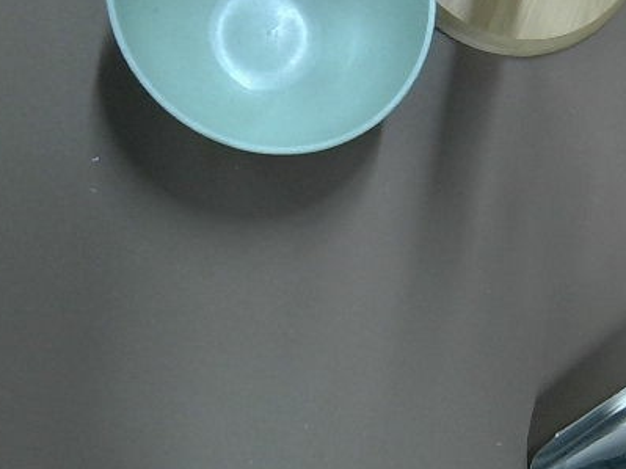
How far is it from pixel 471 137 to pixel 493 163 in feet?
0.06

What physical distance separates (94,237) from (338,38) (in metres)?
0.15

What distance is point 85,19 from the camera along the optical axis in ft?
1.14

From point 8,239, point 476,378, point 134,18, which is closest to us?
point 134,18

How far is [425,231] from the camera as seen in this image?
0.36m

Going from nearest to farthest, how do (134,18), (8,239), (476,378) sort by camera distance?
(134,18) → (8,239) → (476,378)

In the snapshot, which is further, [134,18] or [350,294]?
[350,294]

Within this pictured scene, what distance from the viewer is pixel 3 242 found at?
335 mm

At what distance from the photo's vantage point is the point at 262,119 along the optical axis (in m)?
0.34

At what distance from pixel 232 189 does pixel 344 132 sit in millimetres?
68

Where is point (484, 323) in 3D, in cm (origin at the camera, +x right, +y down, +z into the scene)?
(8.7, 4.5, 36.3)

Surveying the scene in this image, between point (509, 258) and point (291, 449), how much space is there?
14.6cm

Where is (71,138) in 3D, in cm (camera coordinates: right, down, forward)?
(-11.0, -4.4, 34.2)

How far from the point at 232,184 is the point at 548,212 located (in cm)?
16.2

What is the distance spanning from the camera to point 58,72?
0.34 m

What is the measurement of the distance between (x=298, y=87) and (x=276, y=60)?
17mm

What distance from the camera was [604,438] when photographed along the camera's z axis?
357mm

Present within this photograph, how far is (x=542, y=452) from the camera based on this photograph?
1.175ft

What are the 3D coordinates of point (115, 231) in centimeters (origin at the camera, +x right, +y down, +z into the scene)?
(-9.1, -0.1, 34.2)

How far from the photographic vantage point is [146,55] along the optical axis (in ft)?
1.02

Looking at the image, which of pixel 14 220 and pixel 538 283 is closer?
pixel 14 220

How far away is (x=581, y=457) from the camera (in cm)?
35.7
